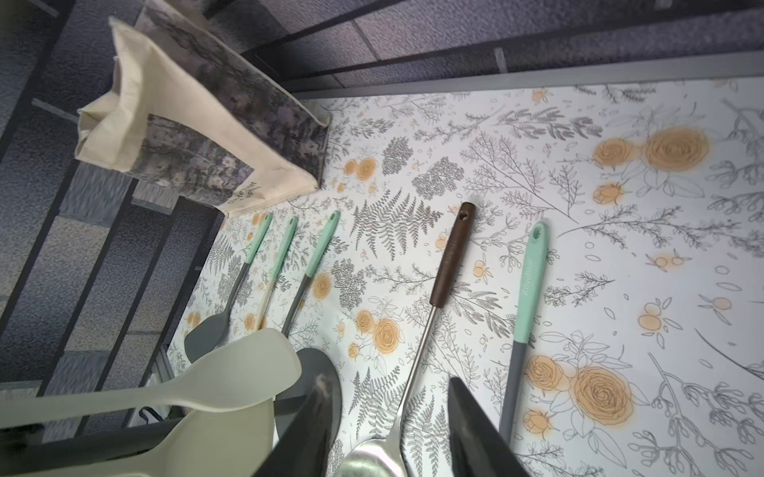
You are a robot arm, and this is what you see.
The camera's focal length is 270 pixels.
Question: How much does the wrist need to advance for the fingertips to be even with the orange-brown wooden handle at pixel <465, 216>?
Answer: 22.9 cm ahead.

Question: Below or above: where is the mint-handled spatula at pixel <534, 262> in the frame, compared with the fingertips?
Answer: In the frame, the mint-handled spatula at pixel <534, 262> is above the fingertips.

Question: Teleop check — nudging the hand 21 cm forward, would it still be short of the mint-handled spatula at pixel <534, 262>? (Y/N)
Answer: N.

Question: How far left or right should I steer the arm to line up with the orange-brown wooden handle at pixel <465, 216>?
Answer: Close to 9.1 cm right.

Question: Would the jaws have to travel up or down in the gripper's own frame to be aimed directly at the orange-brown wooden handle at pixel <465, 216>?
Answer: The gripper should go down.

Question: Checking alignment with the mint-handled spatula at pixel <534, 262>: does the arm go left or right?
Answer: Pretty sure it's right.

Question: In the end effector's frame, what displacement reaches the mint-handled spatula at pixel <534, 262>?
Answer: Go 14.5 cm right, 4.8 cm down and 16.6 cm forward.

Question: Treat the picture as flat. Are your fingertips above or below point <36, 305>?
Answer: In the picture, the fingertips are below point <36, 305>.

